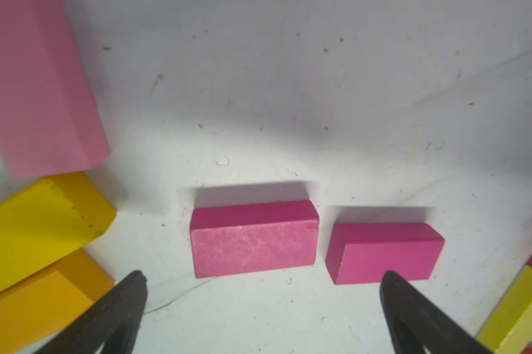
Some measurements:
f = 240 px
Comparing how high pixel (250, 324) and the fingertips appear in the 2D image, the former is lower.
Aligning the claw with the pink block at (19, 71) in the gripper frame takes 8 centimetres to the left and 8 centimetres up.
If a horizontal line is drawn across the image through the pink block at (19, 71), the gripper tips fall below it.
